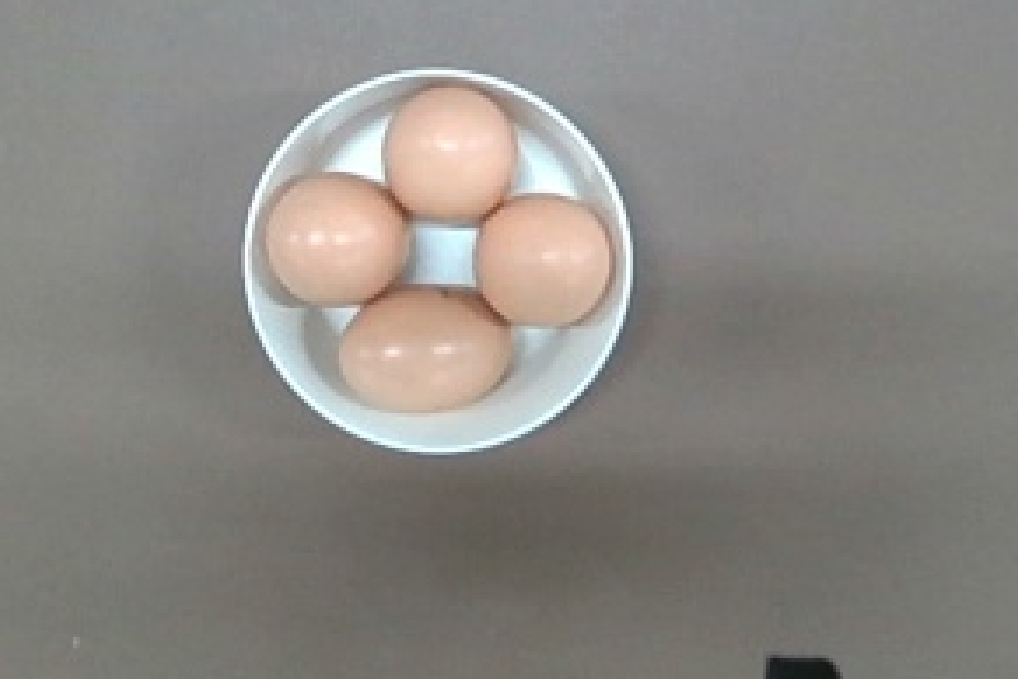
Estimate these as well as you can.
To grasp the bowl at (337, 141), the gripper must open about 120 millimetres.
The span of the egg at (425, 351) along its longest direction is 54 millimetres.
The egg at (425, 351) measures 38 millimetres across.
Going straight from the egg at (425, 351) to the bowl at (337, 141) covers 73 millimetres.
